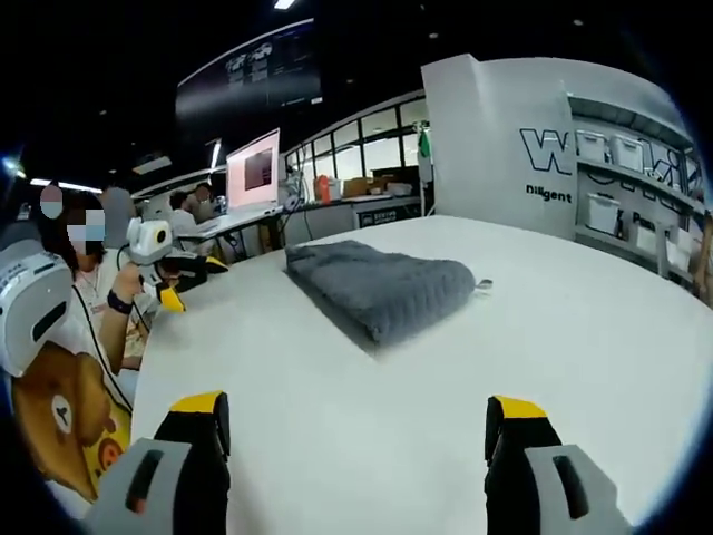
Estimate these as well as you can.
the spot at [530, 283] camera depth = 0.346m
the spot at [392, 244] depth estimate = 0.640m
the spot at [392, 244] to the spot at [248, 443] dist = 0.581m
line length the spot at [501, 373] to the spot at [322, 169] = 5.739m
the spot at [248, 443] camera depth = 0.145m
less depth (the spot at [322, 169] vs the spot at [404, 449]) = the spot at [404, 449]
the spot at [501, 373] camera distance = 0.187m
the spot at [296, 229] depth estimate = 1.908m
